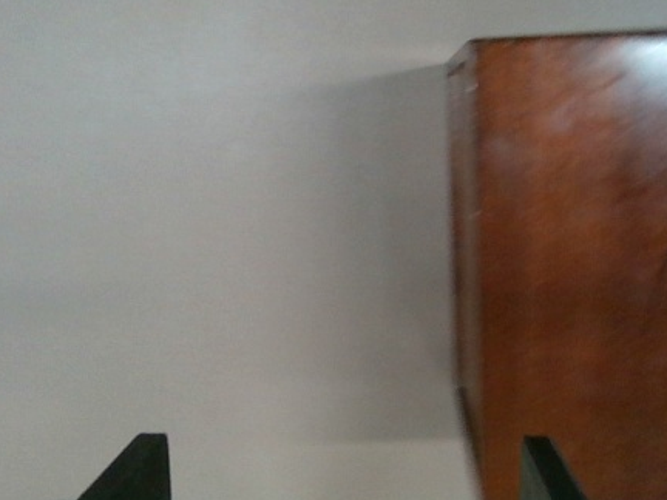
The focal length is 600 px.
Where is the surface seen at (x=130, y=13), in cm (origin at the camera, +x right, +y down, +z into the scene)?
(-19.8, -23.2, 59.6)

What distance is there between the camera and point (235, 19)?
586mm

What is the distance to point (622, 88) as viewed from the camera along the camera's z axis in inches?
14.34

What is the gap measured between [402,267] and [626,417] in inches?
10.65

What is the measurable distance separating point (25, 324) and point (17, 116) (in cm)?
22.6

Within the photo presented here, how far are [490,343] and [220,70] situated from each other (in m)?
0.379

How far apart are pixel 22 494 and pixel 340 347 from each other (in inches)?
16.71

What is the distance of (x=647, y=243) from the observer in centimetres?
38.4

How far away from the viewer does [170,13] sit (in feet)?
1.943

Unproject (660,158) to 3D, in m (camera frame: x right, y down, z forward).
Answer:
(0.212, -0.060, 0.371)

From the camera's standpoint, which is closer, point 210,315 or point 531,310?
point 531,310

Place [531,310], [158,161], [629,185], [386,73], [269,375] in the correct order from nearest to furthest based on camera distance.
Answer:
1. [629,185]
2. [531,310]
3. [386,73]
4. [158,161]
5. [269,375]

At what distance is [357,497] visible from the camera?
0.690 metres

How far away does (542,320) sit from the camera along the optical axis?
0.404m

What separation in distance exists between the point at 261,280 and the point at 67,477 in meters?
0.341

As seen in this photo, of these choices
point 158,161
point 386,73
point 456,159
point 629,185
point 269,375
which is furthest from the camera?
point 269,375

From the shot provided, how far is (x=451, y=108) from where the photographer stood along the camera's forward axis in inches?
22.30

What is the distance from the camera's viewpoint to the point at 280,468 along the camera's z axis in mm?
693

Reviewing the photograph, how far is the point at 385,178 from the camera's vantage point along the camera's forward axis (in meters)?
0.604

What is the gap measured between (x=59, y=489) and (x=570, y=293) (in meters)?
0.637

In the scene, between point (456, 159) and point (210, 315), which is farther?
point (210, 315)

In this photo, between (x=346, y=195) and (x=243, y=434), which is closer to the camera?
(x=346, y=195)

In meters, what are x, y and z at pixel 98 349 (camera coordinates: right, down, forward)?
(-0.258, 0.110, 0.683)
